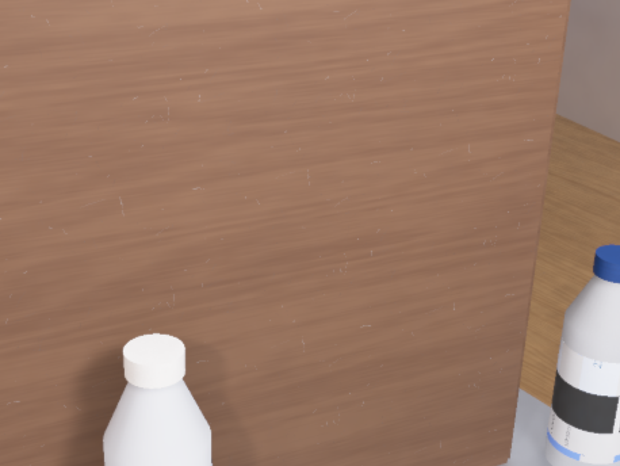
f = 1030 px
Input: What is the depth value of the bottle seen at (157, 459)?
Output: 50.2 cm
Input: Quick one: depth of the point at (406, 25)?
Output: 53.9 cm
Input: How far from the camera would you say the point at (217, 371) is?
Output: 57.2 cm
